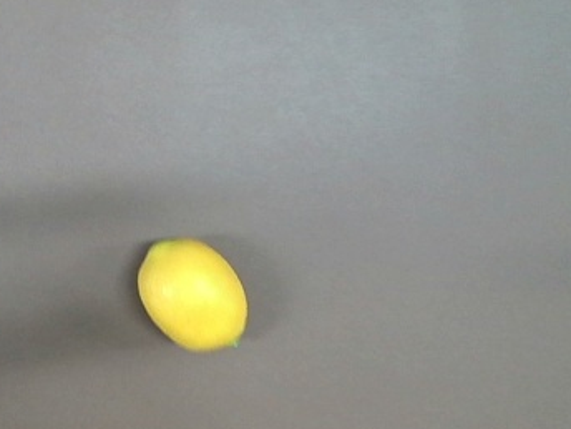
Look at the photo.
<question>Estimate the camera's range to the spot at (186,233). Roughly is fine.</question>
<answer>44 centimeters</answer>
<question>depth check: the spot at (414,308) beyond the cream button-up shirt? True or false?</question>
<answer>cream button-up shirt not visible</answer>
<question>If you stretched a string from the lemon at (193,296) straight to the spot at (291,135), how long would it be? Roughly is fine.</question>
<answer>13 centimeters</answer>
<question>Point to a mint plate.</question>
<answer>mint plate not found</answer>
